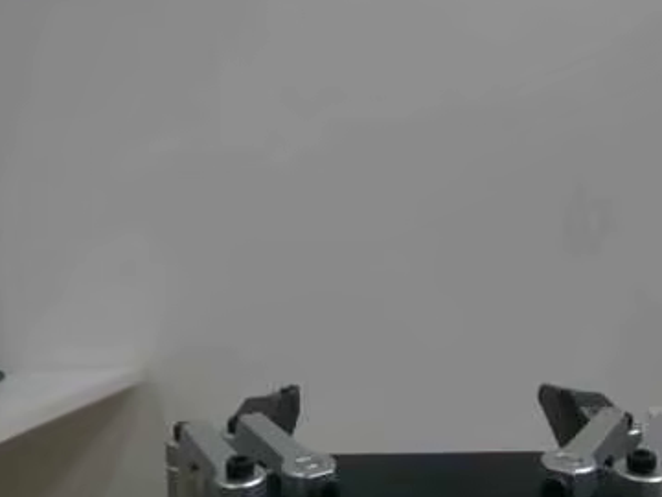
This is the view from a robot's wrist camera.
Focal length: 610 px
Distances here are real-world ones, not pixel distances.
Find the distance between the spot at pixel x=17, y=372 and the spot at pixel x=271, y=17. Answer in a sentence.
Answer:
The distance from the spot at pixel x=17, y=372 to the spot at pixel x=271, y=17 is 50.3 cm.
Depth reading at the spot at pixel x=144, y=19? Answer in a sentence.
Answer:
From the viewpoint of this photo, the spot at pixel x=144, y=19 is 72.7 cm away.
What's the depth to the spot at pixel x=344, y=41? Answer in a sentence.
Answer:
The distance between the lens and the spot at pixel x=344, y=41 is 67.9 cm.
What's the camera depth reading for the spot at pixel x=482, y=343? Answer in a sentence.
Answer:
The spot at pixel x=482, y=343 lies at roughly 64.7 cm from the camera.
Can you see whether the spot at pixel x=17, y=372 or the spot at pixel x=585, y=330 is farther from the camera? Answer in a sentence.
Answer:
Of the spot at pixel x=17, y=372 and the spot at pixel x=585, y=330, the more distant from the viewpoint is the spot at pixel x=17, y=372.
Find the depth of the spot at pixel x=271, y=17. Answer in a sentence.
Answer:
Looking through the camera, the spot at pixel x=271, y=17 is about 69.6 cm away.
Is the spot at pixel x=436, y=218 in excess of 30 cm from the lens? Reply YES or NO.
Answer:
YES
